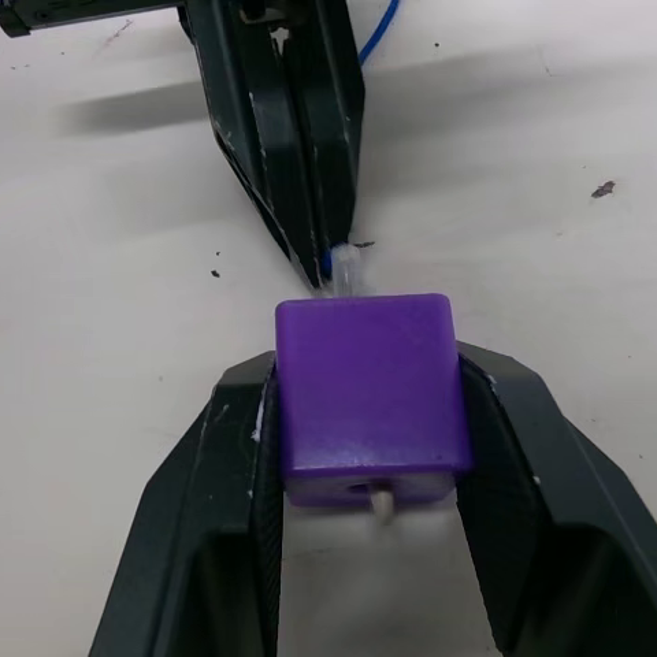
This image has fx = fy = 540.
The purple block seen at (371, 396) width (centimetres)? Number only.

2.7

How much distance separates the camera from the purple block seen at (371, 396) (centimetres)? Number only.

8.0

